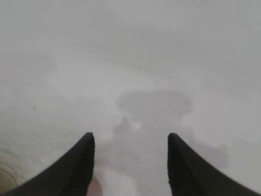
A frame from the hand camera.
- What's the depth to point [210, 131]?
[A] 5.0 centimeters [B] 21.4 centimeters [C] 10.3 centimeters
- B
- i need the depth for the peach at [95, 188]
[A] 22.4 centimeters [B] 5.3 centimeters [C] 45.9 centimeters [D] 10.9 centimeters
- A
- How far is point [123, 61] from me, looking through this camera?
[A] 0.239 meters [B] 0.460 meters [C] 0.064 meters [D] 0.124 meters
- A
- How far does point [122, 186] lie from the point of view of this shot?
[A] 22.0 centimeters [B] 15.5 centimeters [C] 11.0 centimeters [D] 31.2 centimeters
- A
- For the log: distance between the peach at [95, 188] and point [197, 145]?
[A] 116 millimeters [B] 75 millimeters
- A
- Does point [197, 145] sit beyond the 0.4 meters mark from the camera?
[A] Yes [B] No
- B
